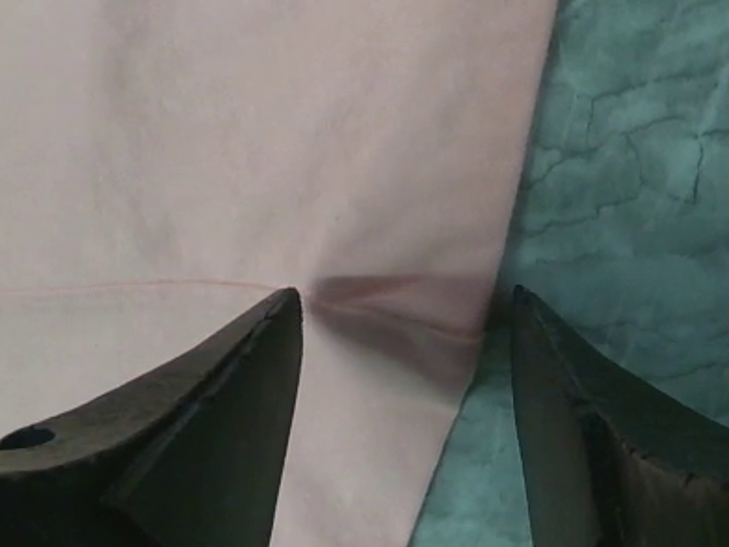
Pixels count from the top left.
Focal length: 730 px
[request] I'd like to know which is nearer the camera: pixel (493, 60) or pixel (218, 248).
[reply] Pixel (493, 60) is in front.
[request] Depth-wise, pixel (391, 538) or pixel (374, 32): which comes first?
[reply] Pixel (374, 32) sits closer.
[request] distance from camera to pixel (212, 237)?
[reply] Roughly 171 mm from the viewpoint.
[request] Say the depth of pixel (242, 144).
[reply] Approximately 160 mm.
[request] What is the Euclidean distance between pixel (218, 248) and pixel (469, 499)?
[reply] It comes to 82 mm.
